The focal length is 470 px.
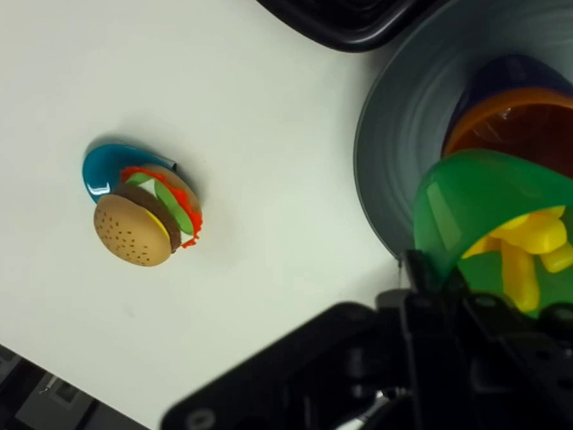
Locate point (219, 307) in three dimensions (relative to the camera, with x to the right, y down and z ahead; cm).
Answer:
(-7.1, 9.9, 51.5)

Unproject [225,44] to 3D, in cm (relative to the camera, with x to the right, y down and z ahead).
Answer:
(-4.0, -11.4, 32.5)

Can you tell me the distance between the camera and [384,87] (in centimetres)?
27.8

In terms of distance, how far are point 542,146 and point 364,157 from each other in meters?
0.108

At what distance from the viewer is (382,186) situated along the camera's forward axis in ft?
1.084

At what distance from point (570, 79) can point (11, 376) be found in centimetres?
246.7

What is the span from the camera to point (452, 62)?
0.914 ft

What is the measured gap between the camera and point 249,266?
0.459 metres

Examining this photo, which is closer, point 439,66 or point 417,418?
point 417,418

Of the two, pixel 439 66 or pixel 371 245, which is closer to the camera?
pixel 439 66

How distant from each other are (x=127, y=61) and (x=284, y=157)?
0.427 feet

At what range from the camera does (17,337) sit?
67.5 centimetres

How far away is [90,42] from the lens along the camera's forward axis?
354 millimetres

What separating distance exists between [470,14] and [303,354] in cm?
22.2

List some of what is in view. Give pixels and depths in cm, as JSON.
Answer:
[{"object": "toy burger", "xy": [141, 219], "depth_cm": 36.1}, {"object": "white table", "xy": [270, 148], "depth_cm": 36.7}, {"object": "green cup", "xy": [502, 182], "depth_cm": 15.7}]

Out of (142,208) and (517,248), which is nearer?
(517,248)

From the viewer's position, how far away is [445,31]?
10.15 inches

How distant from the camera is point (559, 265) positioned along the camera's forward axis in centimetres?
18.1
